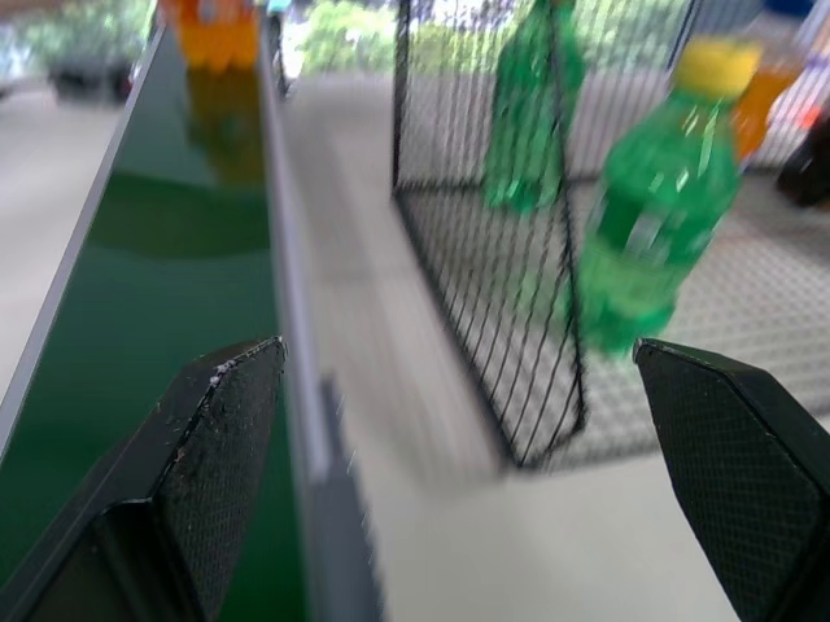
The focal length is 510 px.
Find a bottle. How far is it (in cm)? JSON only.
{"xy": [669, 174], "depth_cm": 22.2}
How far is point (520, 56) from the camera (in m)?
0.34
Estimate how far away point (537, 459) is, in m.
0.23
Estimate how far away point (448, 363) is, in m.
0.27
